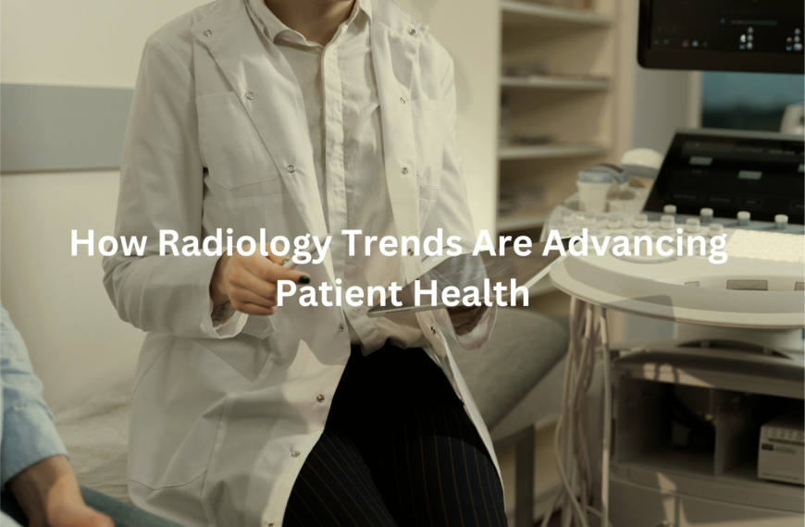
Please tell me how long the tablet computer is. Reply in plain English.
The overall length of the tablet computer works out to 26 cm.
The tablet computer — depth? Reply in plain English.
The image puts the tablet computer at a depth of 136 cm.
